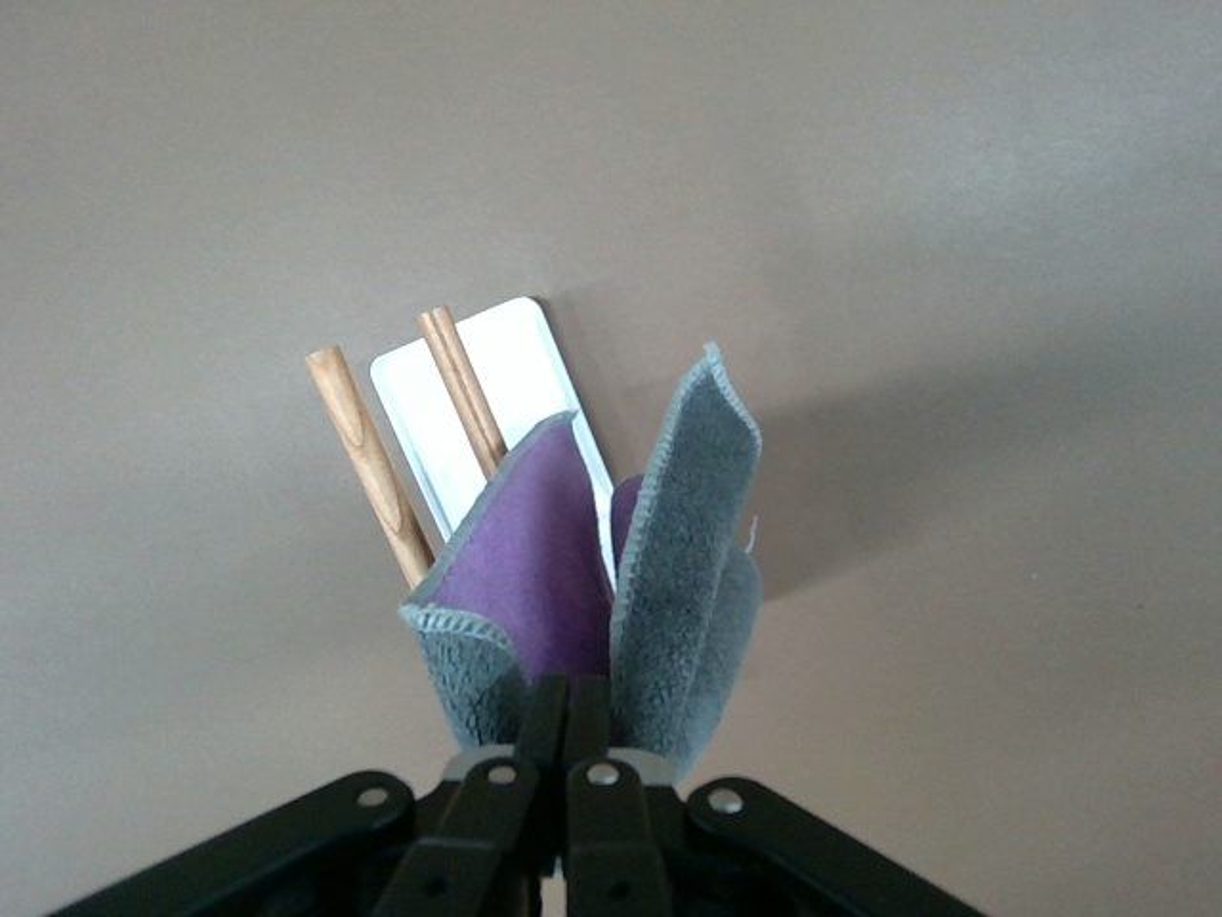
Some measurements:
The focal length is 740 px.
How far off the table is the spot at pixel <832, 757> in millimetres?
0 mm.
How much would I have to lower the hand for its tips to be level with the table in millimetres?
268 mm.
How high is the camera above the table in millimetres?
414 mm.
